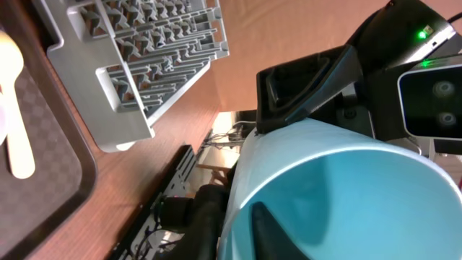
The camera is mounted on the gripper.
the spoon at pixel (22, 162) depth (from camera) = 258 millimetres
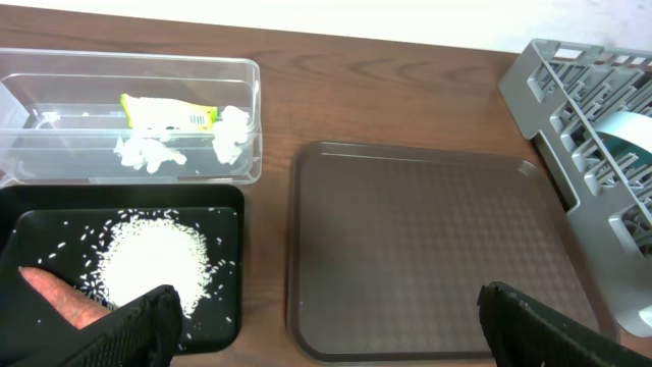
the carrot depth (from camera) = 323 millimetres
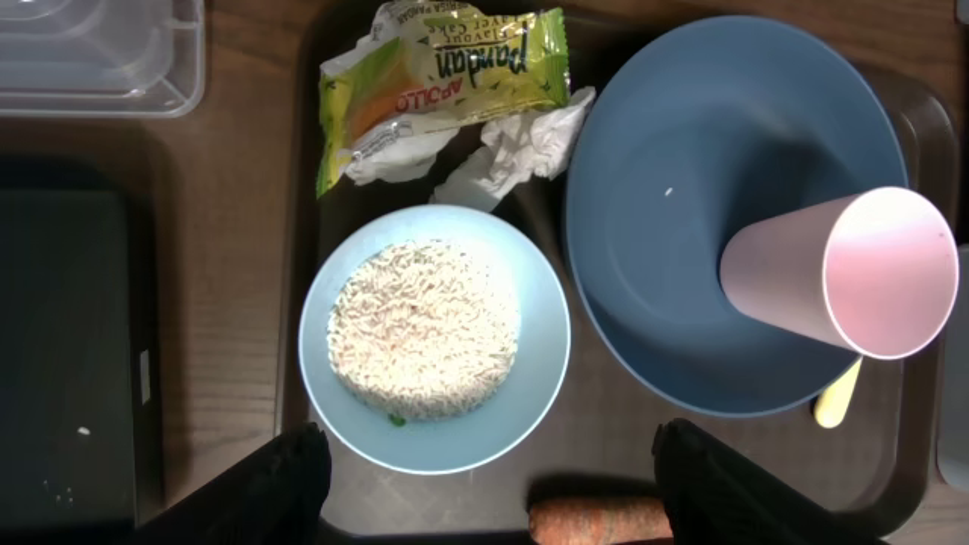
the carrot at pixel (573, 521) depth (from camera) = 261 millimetres
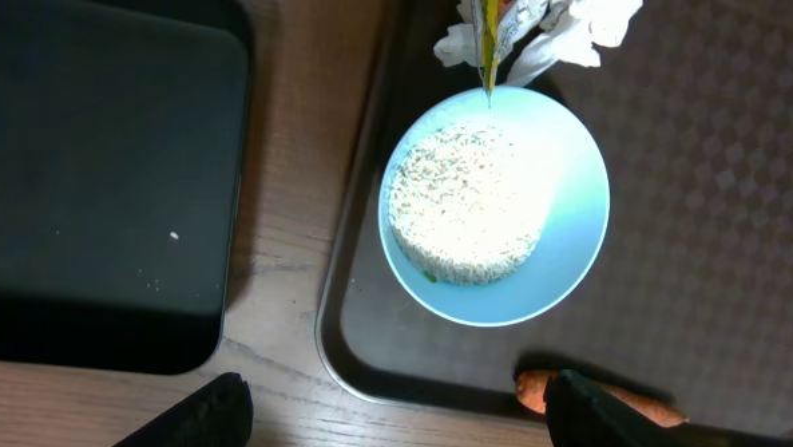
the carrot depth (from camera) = 271 millimetres
